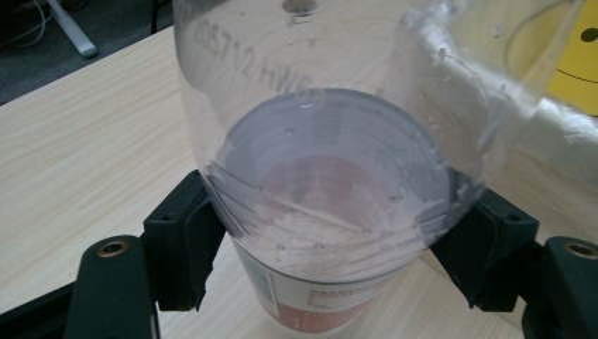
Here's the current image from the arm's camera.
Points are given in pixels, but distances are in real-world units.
### Checking: how far is the spot at pixel (167, 68) from the spot at pixel (511, 254)?
It's about 36.4 cm.

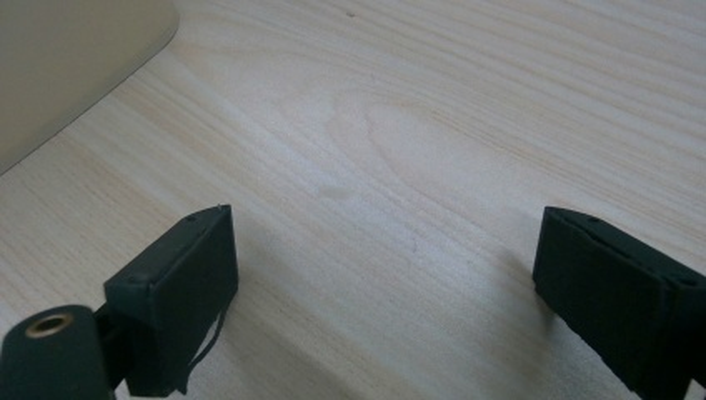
### Checking: how far is the spot at pixel (656, 222) from the spot at pixel (144, 352)?
It's about 16.6 cm.

